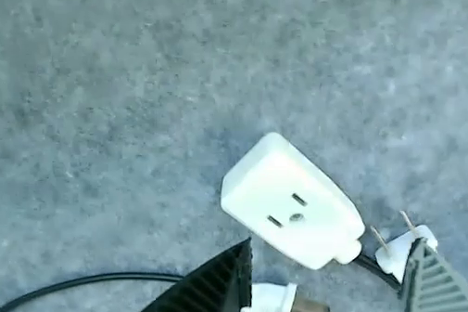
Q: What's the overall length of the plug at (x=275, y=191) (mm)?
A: 57 mm, roughly.
